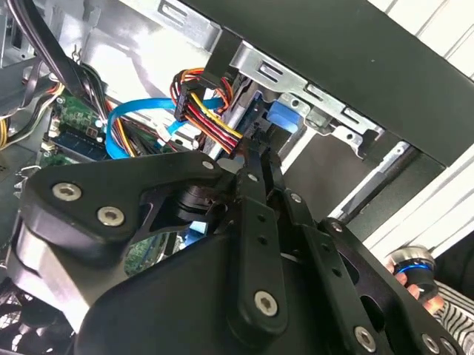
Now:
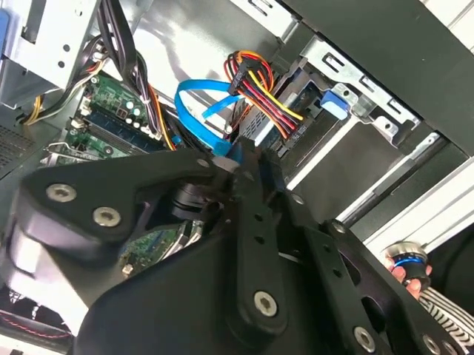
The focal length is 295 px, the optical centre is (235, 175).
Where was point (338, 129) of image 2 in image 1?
[296, 142]
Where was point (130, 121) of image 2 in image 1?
[101, 140]
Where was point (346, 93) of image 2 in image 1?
[295, 103]
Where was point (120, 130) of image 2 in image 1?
[90, 150]
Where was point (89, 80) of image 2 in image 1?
[55, 100]
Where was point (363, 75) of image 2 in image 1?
[307, 82]
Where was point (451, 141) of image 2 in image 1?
[422, 151]
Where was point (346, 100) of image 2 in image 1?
[296, 110]
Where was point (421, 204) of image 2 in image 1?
[423, 206]
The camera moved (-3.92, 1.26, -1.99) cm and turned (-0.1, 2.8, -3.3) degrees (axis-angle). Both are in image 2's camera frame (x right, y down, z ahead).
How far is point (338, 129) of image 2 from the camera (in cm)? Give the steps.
In image 1: (296, 142)
Lens distortion: small
With the camera's turn undone = (296, 142) rotated by (0.1, -2.8, 3.3) degrees = (283, 145)
Shift in x = 283 - 338 = -55 px
Pixels from centre = 283 - 235 = 48 px
Depth = (focal length * move right - pixels from centre * move ahead) / shift = (295 * (-3.92) - 48 * (-1.99)) / (-55) = (-1156.4 - (-95.52)) / (-55) = -1060.88 / (-55) = 19.3 cm
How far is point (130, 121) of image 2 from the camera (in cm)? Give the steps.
In image 1: (101, 140)
Lens distortion: small
With the camera's turn undone = (101, 140) rotated by (0.1, -2.8, 3.3) degrees = (86, 130)
Shift in x = 86 - 130 = -44 px
Pixels from centre = 86 - 235 = -149 px
Depth = (focal length * move right - pixels from centre * move ahead) / shift = (295 * (-3.92) - (-149) * (-1.99)) / (-44) = (-1156.4 - 296.51) / (-44) = -1452.91 / (-44) = 33.0 cm
